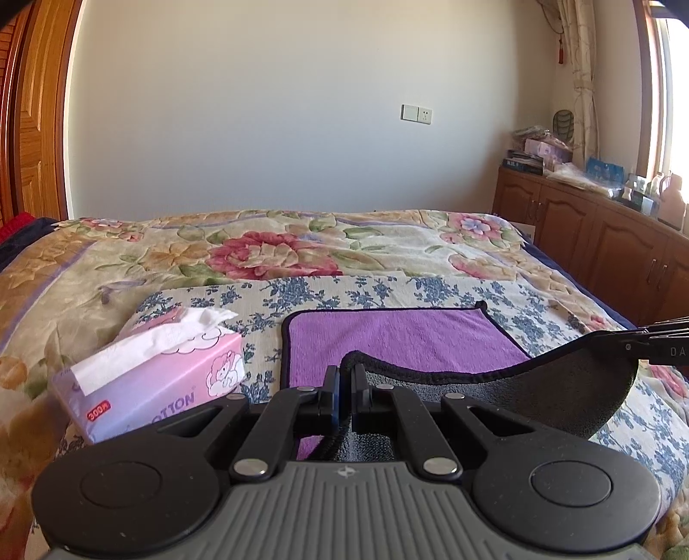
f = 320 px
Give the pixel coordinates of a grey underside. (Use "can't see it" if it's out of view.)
column 551, row 388
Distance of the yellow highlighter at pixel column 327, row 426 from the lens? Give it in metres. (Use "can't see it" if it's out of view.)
can't see it
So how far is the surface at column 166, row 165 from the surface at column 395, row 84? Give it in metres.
1.24
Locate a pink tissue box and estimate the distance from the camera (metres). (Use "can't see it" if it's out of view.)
column 159, row 375, 0.19 metres
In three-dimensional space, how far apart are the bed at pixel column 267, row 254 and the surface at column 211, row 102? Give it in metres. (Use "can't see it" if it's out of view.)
1.16
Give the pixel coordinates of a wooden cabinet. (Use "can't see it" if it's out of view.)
column 594, row 233
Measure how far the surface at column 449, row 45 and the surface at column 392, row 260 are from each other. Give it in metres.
1.54
